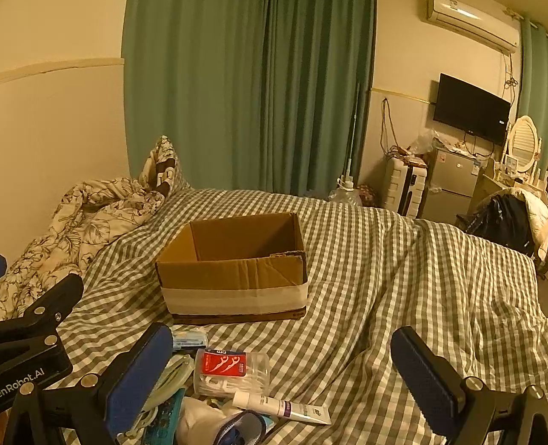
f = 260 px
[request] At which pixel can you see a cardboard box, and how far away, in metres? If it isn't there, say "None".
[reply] [235, 268], 0.35m
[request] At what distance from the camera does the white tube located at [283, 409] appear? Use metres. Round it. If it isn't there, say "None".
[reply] 0.23m
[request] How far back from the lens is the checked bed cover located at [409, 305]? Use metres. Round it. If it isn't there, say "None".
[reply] 0.38m
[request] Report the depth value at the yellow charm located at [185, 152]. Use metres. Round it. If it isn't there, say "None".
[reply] None
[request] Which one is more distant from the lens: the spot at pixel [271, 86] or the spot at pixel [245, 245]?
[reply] the spot at pixel [271, 86]
